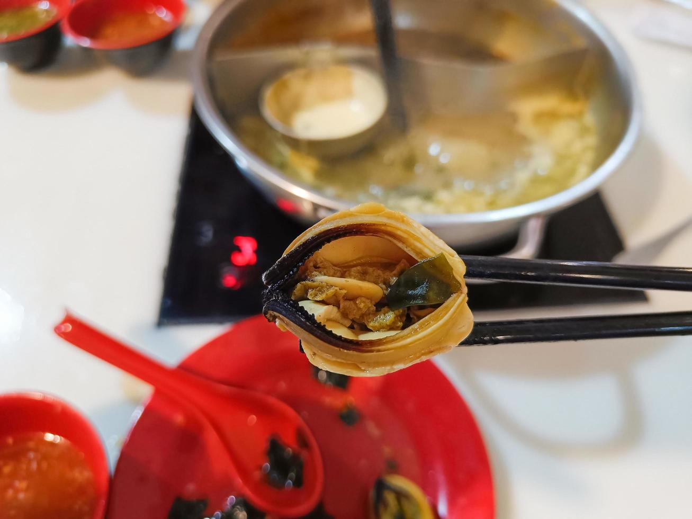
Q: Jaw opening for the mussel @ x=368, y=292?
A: ~4.5 cm
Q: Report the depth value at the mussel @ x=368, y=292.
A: ~16.2 cm
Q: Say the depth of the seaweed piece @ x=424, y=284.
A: ~15.6 cm
